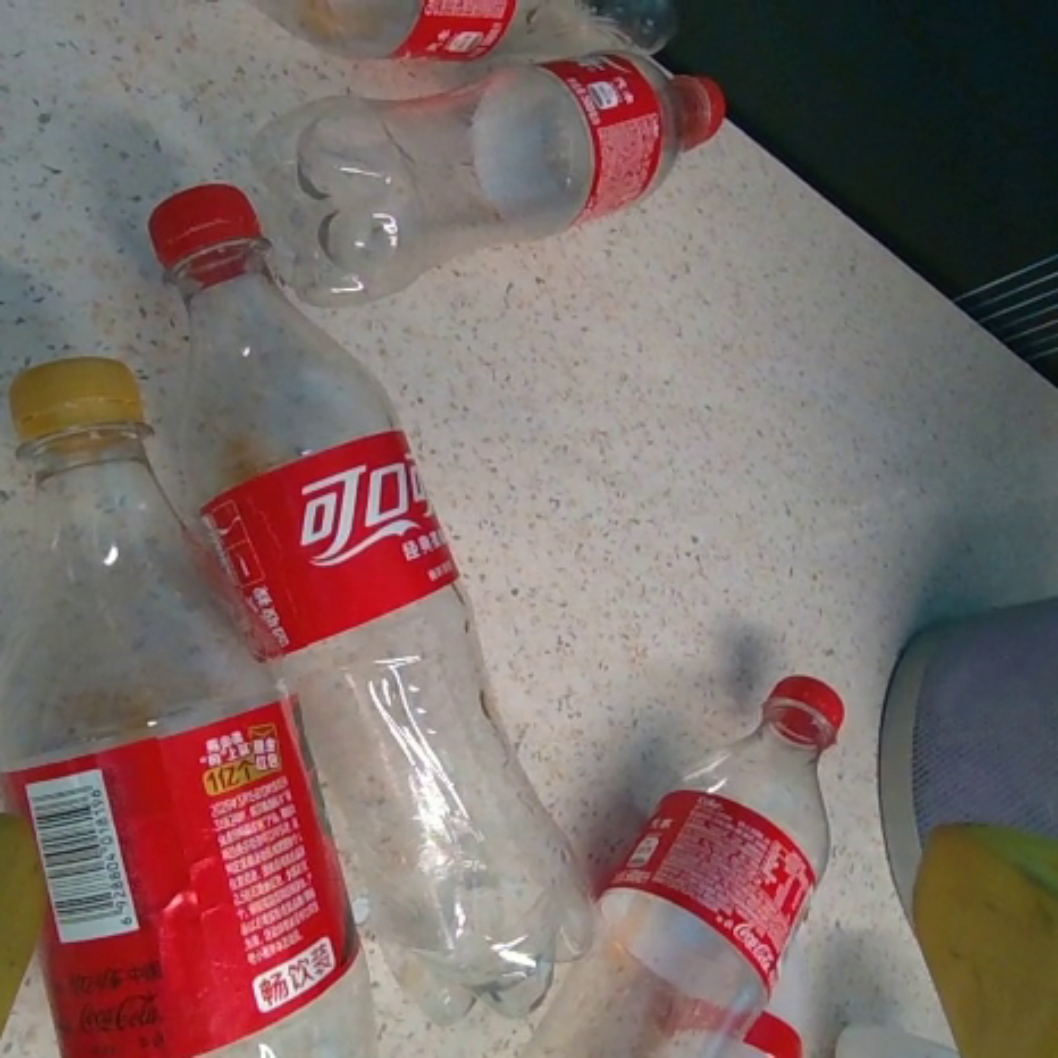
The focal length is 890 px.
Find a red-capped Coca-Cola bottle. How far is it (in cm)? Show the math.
Pixel: (305, 489)
Edges: (180, 193), (518, 1014)
Apparent size = sqrt((518 - 180)**2 + (1014 - 193)**2) = 888 px
Physical size ~ 24.5 cm
Distance = focal length * physical size / apparent size = 890 * 24.5 / 888 = 24.6 cm
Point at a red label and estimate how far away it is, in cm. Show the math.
Pixel: (198, 925)
Edges: (143, 740), (222, 1045)
Apparent size = sqrt((222 - 143)**2 + (1045 - 740)**2) = 315 px
Physical size ~ 6.4 cm
Distance = focal length * physical size / apparent size = 890 * 6.4 / 315 = 18.1 cm
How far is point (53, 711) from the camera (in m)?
0.186
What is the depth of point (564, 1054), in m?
0.279
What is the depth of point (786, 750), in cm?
34.1
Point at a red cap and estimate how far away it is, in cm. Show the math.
Pixel: (203, 216)
Edges: (152, 238), (251, 203)
Apparent size = sqrt((251 - 152)**2 + (238 - 203)**2) = 105 px
Physical size ~ 2.9 cm
Distance = focal length * physical size / apparent size = 890 * 2.9 / 105 = 24.6 cm
